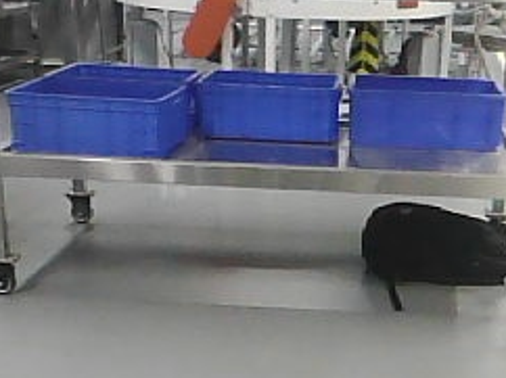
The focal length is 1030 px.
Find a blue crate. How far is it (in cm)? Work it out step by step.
Position in the image: (86, 107)
Edges: (11, 105), (192, 113)
Span in pixels = sqrt((192 - 11)**2 + (113 - 105)**2) = 181 px
Actual span ~ 48.6 cm
Depth = focal length * actual span / span in pixels = 1030 * 48.6 / 181 = 276.6 cm
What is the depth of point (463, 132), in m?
2.874
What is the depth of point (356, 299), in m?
2.789
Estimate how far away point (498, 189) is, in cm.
257.0
